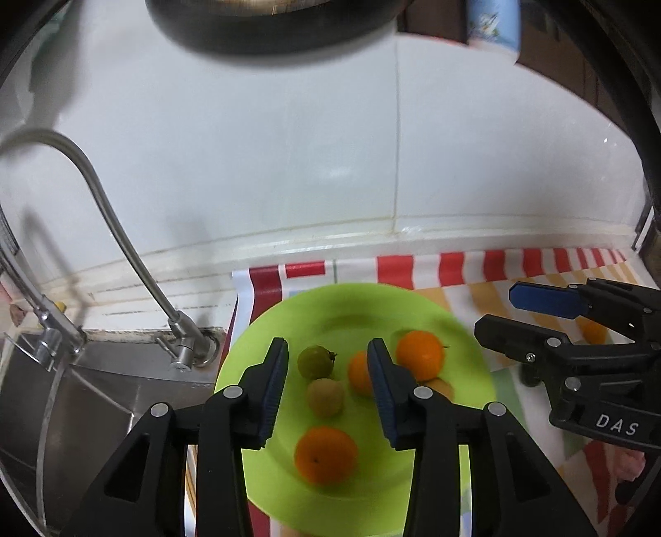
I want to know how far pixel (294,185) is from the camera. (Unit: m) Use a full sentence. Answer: Pixel (294,185) has a depth from the camera of 0.224 m.
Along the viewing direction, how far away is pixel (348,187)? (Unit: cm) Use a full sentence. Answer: The camera is separated from pixel (348,187) by 22.9 cm.
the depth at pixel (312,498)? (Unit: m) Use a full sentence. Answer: Measured from the camera, pixel (312,498) is 0.122 m away.
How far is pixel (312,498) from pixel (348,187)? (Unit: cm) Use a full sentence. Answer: Pixel (312,498) and pixel (348,187) sit about 25.8 cm from each other.
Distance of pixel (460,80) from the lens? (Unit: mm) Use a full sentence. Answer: Pixel (460,80) is at a depth of 149 mm.
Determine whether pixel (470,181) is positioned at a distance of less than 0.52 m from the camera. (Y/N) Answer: Y
